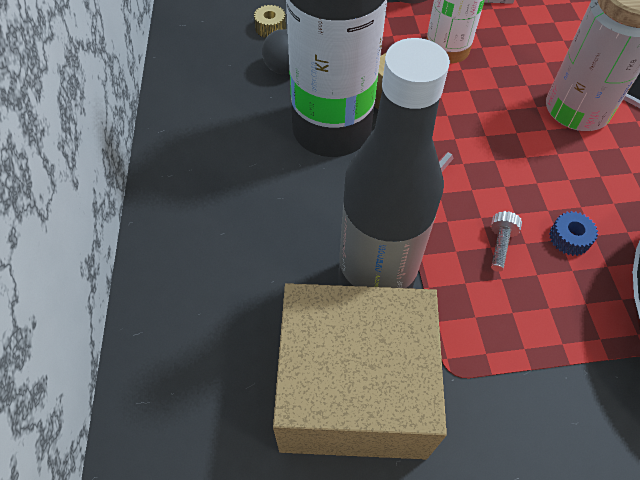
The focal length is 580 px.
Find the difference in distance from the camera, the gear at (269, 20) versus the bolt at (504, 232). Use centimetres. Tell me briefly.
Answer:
13.7 cm, approximately.
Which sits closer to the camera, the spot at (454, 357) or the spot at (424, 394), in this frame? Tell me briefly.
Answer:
The spot at (424, 394) sits closer.
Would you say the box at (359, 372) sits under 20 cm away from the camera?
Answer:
no
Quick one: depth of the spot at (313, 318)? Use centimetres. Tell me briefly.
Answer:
I'd say 37.7 cm.
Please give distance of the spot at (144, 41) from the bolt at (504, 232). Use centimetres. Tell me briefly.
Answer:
Around 41.1 cm.
